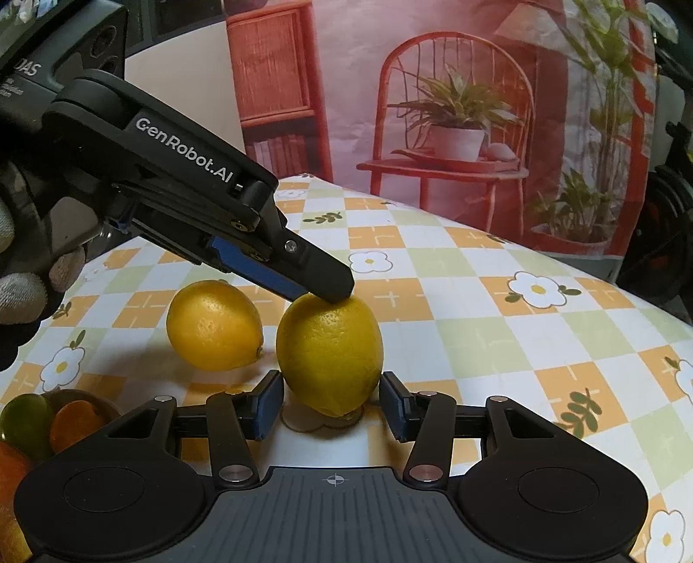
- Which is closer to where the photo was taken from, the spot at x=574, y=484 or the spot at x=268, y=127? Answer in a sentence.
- Comparing how far the spot at x=574, y=484 and the spot at x=268, y=127 are from the camera, the nearer is the spot at x=574, y=484.
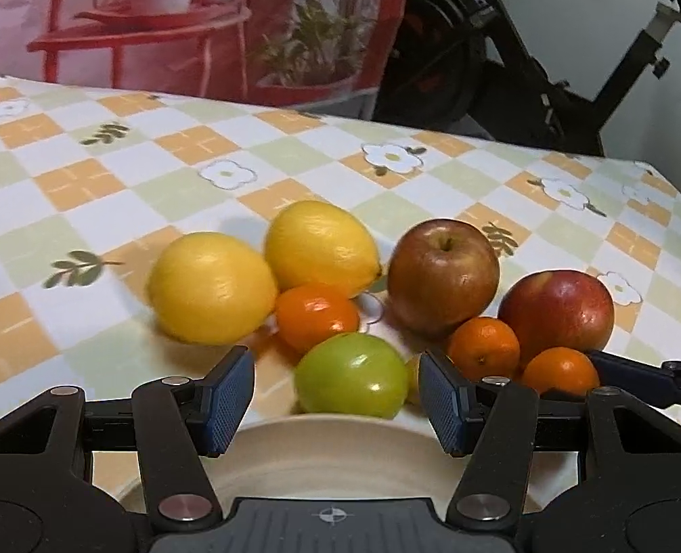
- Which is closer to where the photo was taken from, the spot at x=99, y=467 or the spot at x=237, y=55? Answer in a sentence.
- Comparing how far the spot at x=99, y=467 and the spot at x=237, y=55 are from the camera, the nearer is the spot at x=99, y=467.
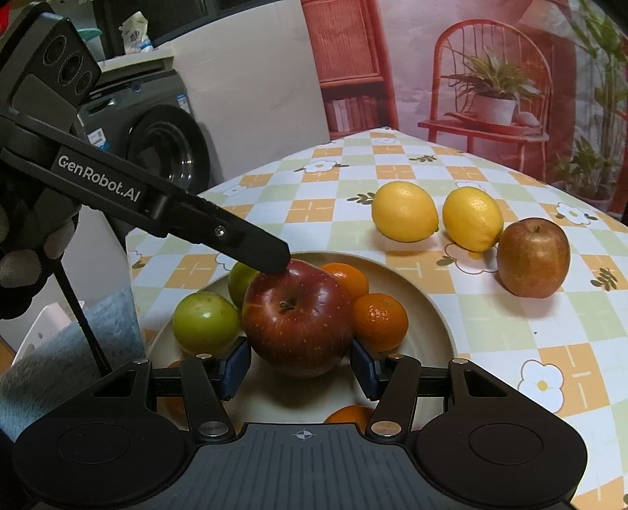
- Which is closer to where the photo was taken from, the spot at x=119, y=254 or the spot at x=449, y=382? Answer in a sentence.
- Comparing how far the spot at x=119, y=254 and the spot at x=449, y=382 are from the camera, the nearer is the spot at x=449, y=382.
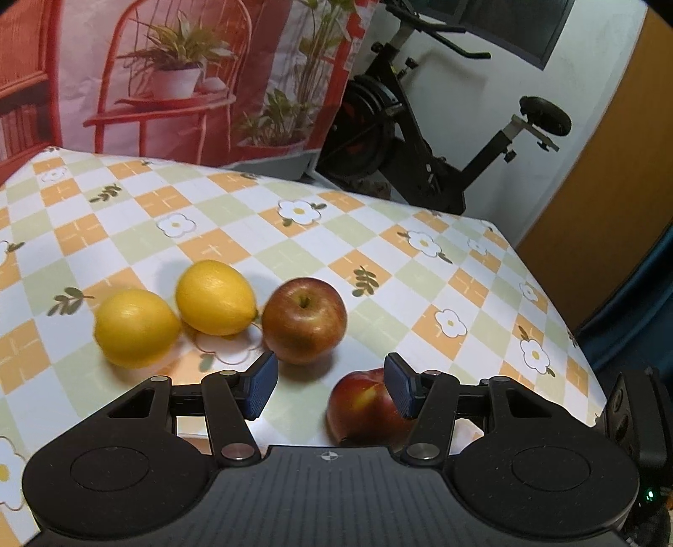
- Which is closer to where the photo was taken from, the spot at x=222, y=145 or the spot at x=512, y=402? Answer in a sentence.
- Comparing how far the spot at x=222, y=145 and the spot at x=512, y=402 are from the camera, the nearer is the spot at x=512, y=402.
